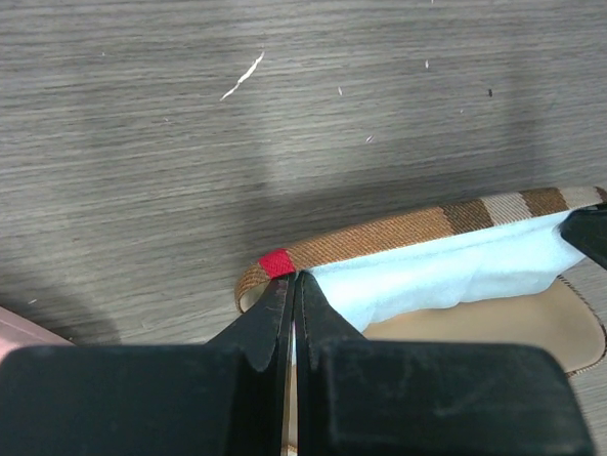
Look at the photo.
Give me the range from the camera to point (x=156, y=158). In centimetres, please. Roughly 16.3 centimetres
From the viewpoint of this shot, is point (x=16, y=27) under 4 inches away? Nope
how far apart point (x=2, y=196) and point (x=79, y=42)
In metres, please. Roughly 0.066 metres
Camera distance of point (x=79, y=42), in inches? Roughly 5.9 inches
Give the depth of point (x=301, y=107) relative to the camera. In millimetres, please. Roughly 173 millimetres
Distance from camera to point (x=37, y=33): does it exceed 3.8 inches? Yep
